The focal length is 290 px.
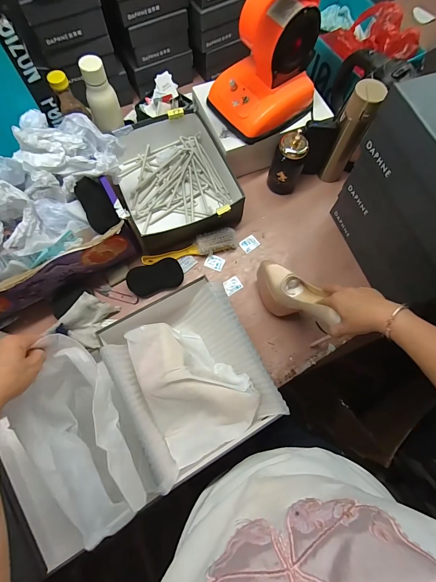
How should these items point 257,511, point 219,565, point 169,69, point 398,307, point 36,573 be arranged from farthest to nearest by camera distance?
point 169,69 → point 36,573 → point 398,307 → point 257,511 → point 219,565

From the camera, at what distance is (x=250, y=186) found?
0.771m

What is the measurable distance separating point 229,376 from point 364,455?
2.169 feet

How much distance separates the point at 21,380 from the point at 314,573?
13.86 inches

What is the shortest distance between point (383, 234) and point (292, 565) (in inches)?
21.11

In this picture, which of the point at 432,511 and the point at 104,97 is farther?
the point at 432,511

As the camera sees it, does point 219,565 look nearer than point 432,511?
Yes

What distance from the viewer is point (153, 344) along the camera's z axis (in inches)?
22.20

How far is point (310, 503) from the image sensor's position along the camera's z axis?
0.984 ft

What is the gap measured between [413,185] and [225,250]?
1.284 ft

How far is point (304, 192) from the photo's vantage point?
2.574 ft

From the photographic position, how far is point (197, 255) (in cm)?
71.6

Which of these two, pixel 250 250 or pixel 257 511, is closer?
pixel 257 511

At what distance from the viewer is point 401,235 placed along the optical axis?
509mm

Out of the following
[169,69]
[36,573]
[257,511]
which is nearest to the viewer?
[257,511]

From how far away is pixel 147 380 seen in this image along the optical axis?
54.1 cm

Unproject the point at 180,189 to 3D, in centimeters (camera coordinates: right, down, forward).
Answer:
(-9.9, -26.6, 76.0)

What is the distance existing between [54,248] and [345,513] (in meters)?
0.589

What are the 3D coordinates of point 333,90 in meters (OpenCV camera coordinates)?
(0.303, -0.527, 0.764)

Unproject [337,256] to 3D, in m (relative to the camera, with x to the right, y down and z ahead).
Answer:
(0.296, -0.086, 0.720)

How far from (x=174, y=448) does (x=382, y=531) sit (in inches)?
14.82

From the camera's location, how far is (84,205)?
1.951 ft

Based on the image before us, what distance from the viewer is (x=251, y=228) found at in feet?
2.465
